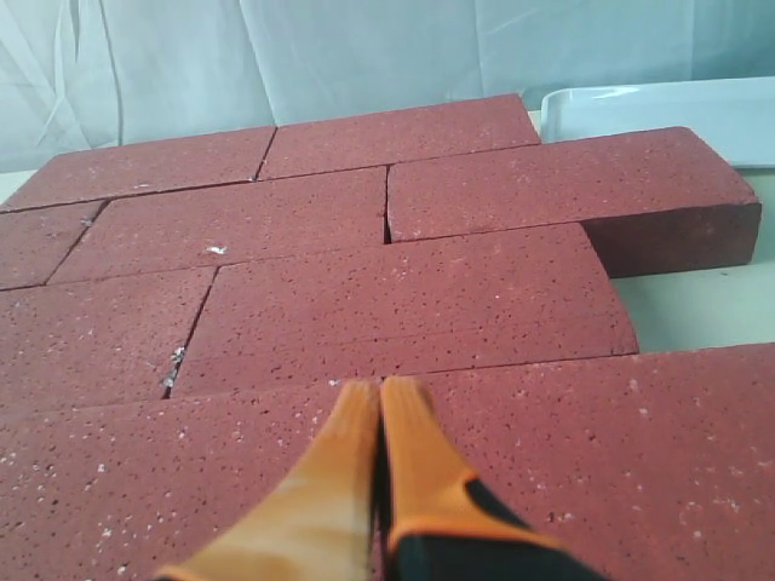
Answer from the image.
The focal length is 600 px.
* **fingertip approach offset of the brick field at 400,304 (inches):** 8.2
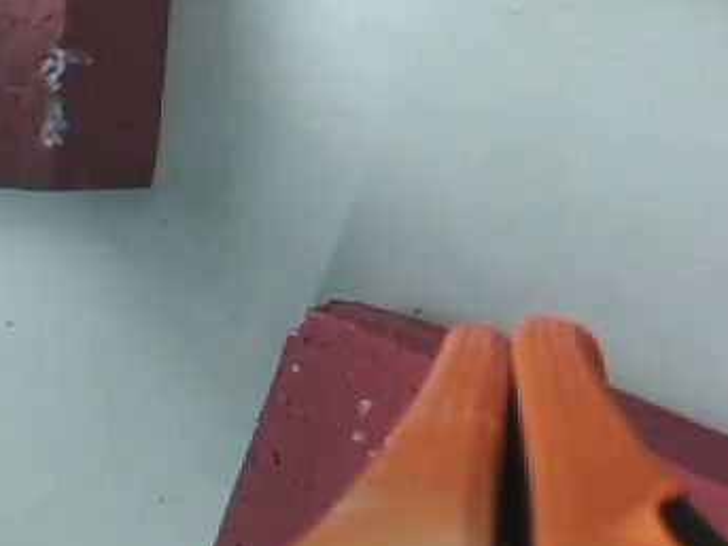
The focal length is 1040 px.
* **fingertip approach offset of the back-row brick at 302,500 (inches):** 4.2
